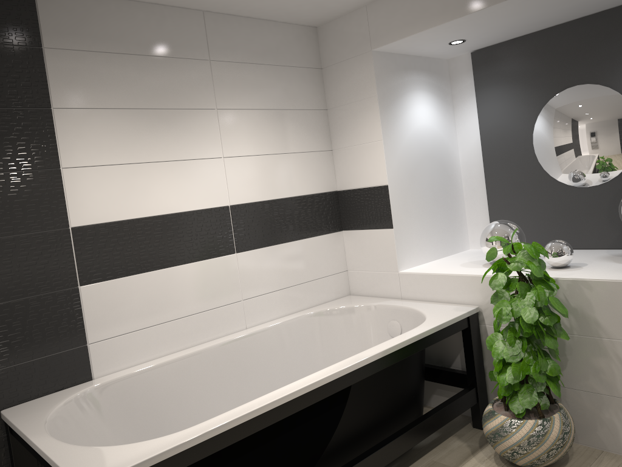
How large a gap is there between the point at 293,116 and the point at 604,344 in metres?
2.17

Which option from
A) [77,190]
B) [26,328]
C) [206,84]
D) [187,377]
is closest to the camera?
[26,328]

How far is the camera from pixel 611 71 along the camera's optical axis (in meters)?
3.12

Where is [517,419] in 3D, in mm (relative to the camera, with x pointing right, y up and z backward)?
(948, -937, -2476)

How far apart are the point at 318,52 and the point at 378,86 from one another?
0.56m

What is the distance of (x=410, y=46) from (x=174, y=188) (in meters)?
1.71

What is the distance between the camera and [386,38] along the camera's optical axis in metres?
3.25

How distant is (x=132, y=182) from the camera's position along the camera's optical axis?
2.74 meters

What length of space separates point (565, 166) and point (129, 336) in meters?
2.73

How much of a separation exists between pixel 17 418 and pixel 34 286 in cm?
56

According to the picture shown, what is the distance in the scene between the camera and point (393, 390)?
264 centimetres

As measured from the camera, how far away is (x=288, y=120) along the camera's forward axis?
3456 mm

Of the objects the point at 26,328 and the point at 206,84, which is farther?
the point at 206,84

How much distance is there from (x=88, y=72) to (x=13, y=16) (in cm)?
38

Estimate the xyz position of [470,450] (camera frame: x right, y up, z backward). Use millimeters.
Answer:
(824, -1211, -2783)

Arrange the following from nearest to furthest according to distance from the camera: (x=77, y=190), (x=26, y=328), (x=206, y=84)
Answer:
(x=26, y=328) → (x=77, y=190) → (x=206, y=84)

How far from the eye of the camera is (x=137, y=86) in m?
2.78

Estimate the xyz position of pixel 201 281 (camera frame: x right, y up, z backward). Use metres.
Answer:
(-0.61, -0.36, -2.98)

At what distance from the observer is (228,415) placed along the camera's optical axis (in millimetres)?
1933

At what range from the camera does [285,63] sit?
3.46 m

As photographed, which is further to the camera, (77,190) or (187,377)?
(187,377)

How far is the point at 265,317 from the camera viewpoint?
326 centimetres
